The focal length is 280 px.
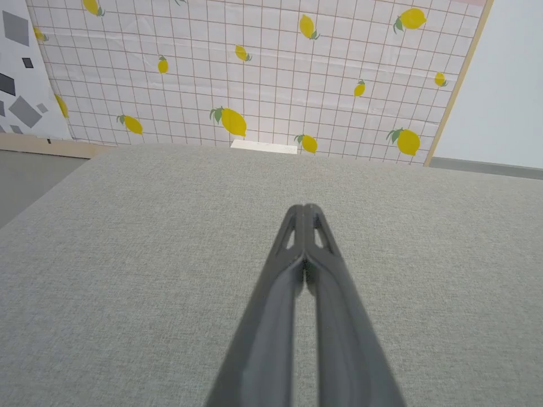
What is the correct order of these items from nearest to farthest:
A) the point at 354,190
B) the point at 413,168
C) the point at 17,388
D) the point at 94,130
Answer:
the point at 17,388 < the point at 354,190 < the point at 413,168 < the point at 94,130

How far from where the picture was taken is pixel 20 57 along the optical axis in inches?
30.90

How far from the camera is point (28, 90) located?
0.839 metres

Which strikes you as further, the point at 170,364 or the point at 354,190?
the point at 354,190

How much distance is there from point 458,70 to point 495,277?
68.3cm

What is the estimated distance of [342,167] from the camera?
0.389 meters

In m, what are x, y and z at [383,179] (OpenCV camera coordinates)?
(0.152, -0.033, 0.368)

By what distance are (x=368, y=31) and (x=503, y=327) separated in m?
0.708

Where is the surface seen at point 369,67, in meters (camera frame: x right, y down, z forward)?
(0.261, -0.364, 0.712)

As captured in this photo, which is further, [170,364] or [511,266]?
[511,266]

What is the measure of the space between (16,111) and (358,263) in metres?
1.122

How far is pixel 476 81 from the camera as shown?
82.4 cm

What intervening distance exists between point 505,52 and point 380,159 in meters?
0.504

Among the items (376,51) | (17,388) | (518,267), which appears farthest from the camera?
(376,51)

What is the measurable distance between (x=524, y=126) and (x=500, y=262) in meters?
0.980

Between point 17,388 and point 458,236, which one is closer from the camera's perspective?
point 17,388

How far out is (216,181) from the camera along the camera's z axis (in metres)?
0.343

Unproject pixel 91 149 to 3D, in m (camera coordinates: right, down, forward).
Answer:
(-0.578, -0.175, 0.938)

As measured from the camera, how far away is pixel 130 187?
330 mm

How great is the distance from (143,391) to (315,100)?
0.761 metres

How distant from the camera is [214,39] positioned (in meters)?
0.717

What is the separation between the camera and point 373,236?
0.274 meters

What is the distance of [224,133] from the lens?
871 mm
